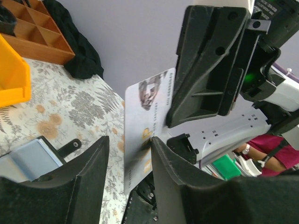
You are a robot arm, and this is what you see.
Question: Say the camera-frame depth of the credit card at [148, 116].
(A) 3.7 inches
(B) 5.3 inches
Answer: (B)

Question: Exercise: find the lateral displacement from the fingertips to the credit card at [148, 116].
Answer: Right 0.5 inches.

